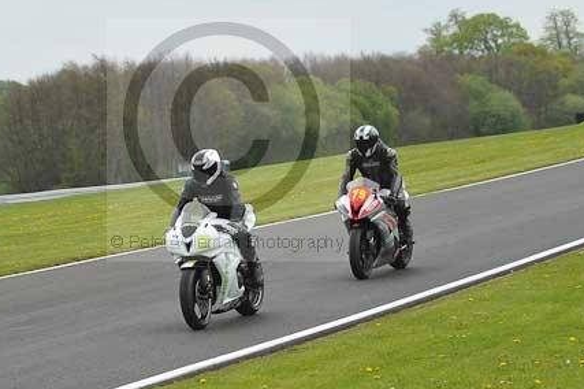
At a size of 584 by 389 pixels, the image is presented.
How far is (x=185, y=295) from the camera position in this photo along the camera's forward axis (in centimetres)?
1353

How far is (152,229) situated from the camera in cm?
2909

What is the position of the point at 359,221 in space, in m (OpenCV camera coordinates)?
(0.90, 0.36, 17.01)

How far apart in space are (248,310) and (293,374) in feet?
12.5

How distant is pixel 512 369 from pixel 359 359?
150 cm

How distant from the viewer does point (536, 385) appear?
9950 millimetres

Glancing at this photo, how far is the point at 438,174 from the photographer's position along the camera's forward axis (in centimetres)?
3636

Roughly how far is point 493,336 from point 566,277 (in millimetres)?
3973

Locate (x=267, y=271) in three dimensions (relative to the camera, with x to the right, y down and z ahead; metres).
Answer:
(-0.37, 1.15, 18.65)

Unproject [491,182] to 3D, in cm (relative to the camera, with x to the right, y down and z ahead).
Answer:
(495, -30, 3132)

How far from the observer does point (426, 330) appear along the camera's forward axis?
1284cm

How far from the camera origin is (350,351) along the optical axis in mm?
11964

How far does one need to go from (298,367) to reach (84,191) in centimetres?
3678

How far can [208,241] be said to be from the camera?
13.6 m

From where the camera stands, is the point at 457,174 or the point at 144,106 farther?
the point at 144,106

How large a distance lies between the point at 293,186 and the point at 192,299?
2544 cm

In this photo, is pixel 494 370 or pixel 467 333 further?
pixel 467 333

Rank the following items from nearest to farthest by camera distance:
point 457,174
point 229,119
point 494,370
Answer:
1. point 494,370
2. point 457,174
3. point 229,119

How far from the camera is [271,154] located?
54.0 metres

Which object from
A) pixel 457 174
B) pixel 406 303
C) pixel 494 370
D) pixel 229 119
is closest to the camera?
pixel 494 370

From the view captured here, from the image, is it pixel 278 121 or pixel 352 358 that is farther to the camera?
pixel 278 121

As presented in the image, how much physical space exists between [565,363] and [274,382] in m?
2.46

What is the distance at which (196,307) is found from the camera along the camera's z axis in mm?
13688
